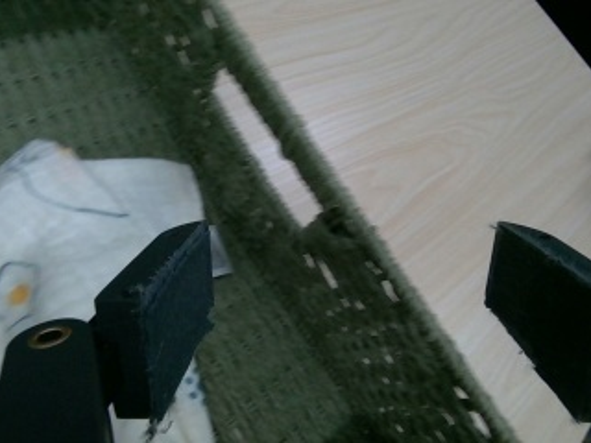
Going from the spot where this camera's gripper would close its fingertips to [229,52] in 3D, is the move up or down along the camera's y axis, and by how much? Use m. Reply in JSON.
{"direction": "up", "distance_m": 0.075}

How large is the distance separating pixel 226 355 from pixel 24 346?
0.171 metres

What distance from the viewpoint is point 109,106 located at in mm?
255

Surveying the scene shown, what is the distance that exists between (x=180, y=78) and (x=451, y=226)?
0.232 meters

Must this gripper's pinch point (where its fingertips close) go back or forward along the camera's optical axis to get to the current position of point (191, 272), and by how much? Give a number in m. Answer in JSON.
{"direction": "back", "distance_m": 0.026}

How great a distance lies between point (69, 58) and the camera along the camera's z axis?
0.259 m

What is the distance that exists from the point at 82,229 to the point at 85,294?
35mm

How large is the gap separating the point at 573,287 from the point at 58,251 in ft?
0.600

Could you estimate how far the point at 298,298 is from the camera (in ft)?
0.740

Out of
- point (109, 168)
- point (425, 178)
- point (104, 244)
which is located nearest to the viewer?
point (104, 244)

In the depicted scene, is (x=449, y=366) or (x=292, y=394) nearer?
(x=449, y=366)

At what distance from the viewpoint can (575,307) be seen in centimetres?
7.0

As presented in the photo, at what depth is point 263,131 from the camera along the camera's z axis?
29.3 cm

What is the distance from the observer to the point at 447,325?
287 mm

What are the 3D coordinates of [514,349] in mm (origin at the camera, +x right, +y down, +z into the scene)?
(169, 99, 300)

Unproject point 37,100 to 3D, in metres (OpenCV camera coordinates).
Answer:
(-0.152, -0.071, 0.243)

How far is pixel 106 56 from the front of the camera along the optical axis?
0.874 ft

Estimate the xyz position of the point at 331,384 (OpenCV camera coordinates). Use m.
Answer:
(0.022, 0.098, 0.239)

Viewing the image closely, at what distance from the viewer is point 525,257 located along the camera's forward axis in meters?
0.083

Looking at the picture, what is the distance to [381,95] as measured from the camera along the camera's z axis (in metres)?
0.352

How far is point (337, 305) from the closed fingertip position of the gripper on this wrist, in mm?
85

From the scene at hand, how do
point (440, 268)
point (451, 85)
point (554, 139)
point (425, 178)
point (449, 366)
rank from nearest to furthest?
point (449, 366)
point (440, 268)
point (425, 178)
point (451, 85)
point (554, 139)

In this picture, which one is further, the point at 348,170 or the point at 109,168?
the point at 348,170

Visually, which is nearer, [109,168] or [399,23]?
[109,168]

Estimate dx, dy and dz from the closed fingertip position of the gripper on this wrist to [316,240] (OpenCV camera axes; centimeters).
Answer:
(-0.6, 0.1, 6.3)

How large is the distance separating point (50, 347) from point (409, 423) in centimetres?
17.2
